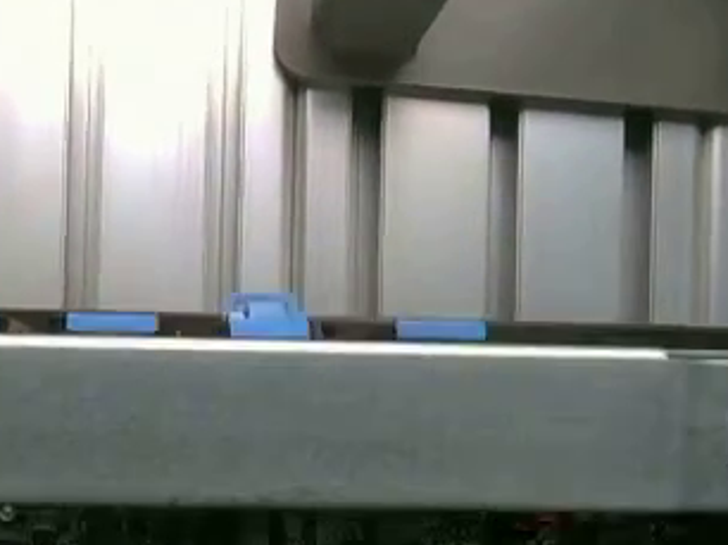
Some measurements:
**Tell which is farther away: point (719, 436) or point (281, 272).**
Point (281, 272).

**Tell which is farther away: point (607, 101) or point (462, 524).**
Point (607, 101).

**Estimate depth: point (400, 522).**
About 10 inches.

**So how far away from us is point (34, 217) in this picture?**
About 10 inches.

